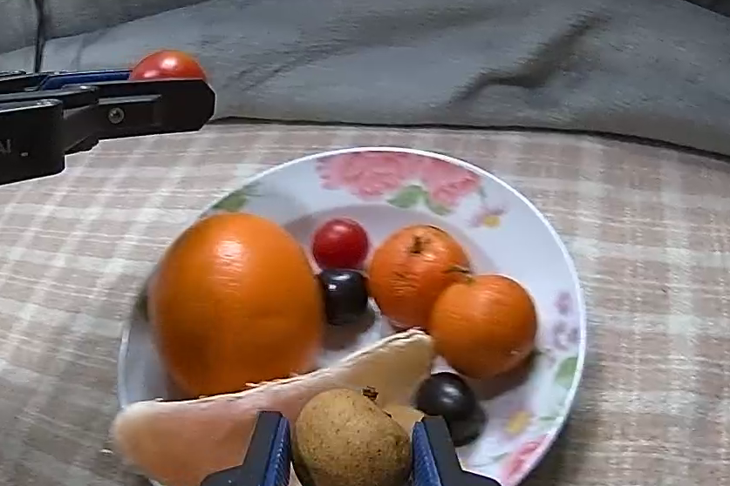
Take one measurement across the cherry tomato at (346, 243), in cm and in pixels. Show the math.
True size ~ 2.4 cm
Edge pixels: (311, 243), (368, 243)
Size in the image = 368 - 311 = 57 px
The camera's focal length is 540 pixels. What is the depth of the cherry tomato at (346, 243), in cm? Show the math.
Depth = focal length * true size / size in the image = 540 * 2.4 / 57 = 22.7 cm
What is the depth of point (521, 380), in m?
0.174
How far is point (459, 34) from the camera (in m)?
0.270
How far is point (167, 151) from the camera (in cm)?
33.9
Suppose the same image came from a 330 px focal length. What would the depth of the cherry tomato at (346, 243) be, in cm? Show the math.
Depth = focal length * true size / size in the image = 330 * 2.4 / 57 = 13.9 cm
